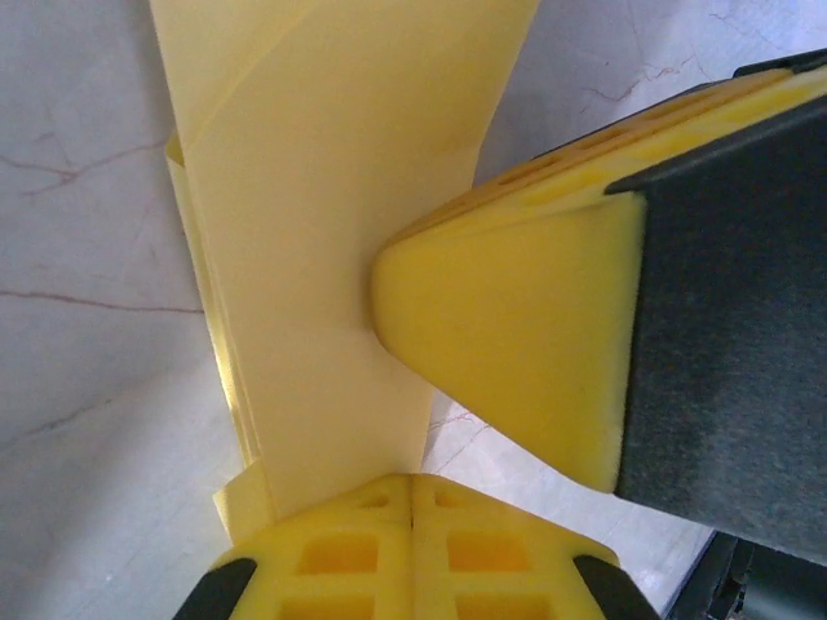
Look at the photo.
If the end effector wanted to touch the paper at 336,194, how should it shift along each of its own axes? A rough figure will do.
=> 0 inches to the left, 2 inches up and 0 inches forward
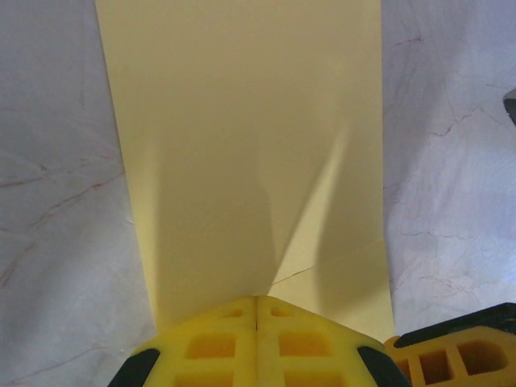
If the end effector wanted to touch the yellow paper at 243,145, how should it shift along each of its own axes? A rough figure will do.
=> 0 inches to the left, 2 inches up and 1 inch forward
